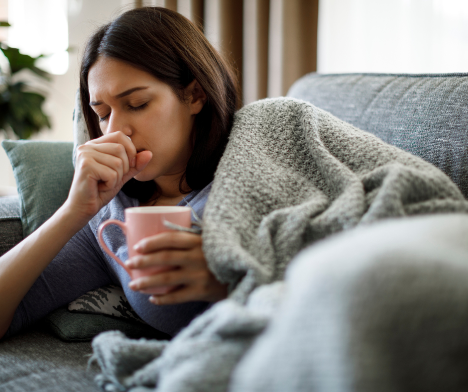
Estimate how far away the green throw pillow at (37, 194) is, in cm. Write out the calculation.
Edges: (24, 140), (24, 237)
Physical size ~ 26.6 cm
Apparent size = 237 - 140 = 97 px
Focal length ~ 380 px
Depth = focal length * physical size / apparent size = 380 * 26.6 / 97 = 104.2 cm
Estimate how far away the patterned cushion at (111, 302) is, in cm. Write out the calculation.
Edges: (68, 309), (145, 322)
Physical size ~ 16.6 cm
Apparent size = sqrt((145 - 68)**2 + (322 - 309)**2) = 78 px
Depth = focal length * physical size / apparent size = 380 * 16.6 / 78 = 80.9 cm
